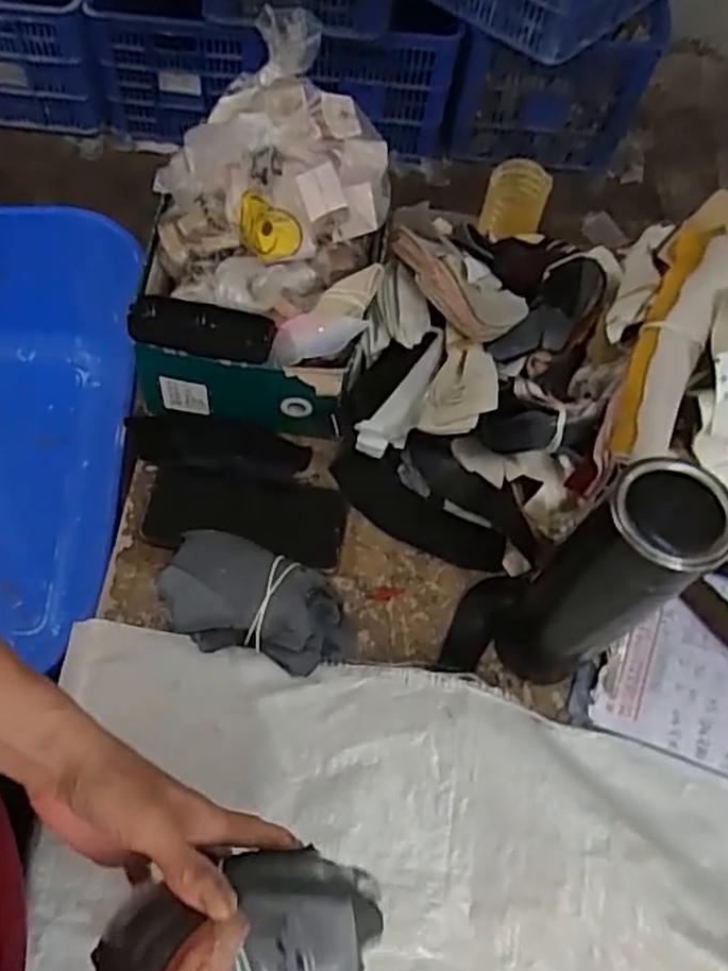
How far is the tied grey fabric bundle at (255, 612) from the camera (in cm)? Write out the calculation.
Opposite edges: (159, 573), (354, 637)
Actual size ≈ 15.2 cm
Apparent size = √((354 - 159)² + (637 - 573)²) = 205 px
Focal length ≈ 740 px
Distance = focal length × actual size / apparent size = 740 × 15.2 / 205 = 54.9 cm
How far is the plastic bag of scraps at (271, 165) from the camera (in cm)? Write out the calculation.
Opposite edges: (271, 7), (273, 321)
Actual size ≈ 27.1 cm
Apparent size = √((273 - 271)² + (321 - 7)²) = 314 px
Distance = focal length × actual size / apparent size = 740 × 27.1 / 314 = 63.9 cm
